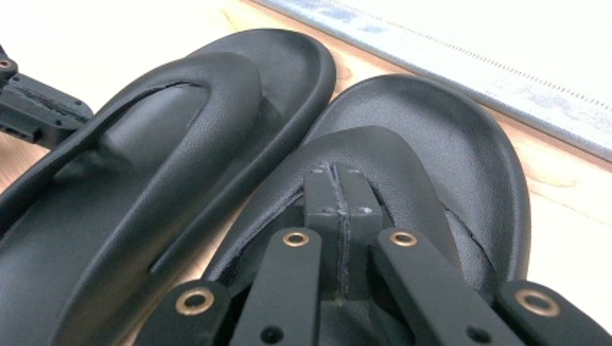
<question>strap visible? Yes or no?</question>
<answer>Yes.</answer>
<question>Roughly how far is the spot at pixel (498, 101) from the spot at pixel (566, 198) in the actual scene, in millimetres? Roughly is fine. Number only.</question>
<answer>59</answer>
